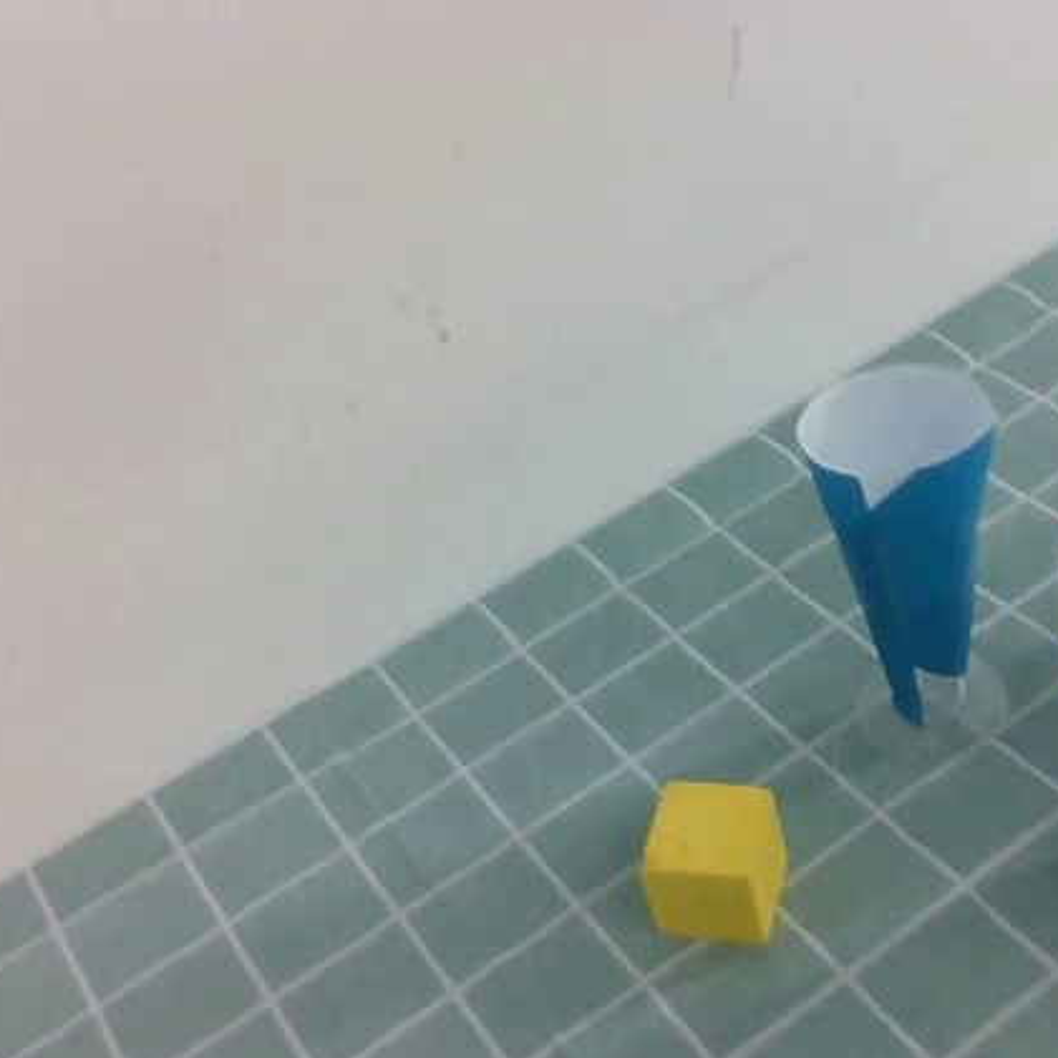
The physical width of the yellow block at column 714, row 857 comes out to 46 millimetres.
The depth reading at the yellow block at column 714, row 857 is 474 millimetres.
